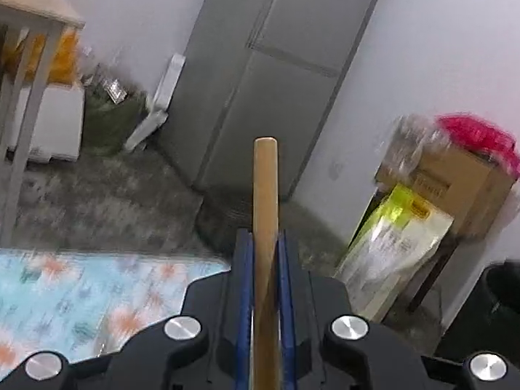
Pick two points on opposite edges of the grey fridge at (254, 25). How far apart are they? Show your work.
Actual size ≈ 83.0 cm
Edges: (203, 4), (347, 65)
Size in the image = √((347 − 203)² + (65 − 4)²) = 156 px
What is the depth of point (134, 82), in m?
2.30
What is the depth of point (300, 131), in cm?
233.5
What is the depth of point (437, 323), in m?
1.73
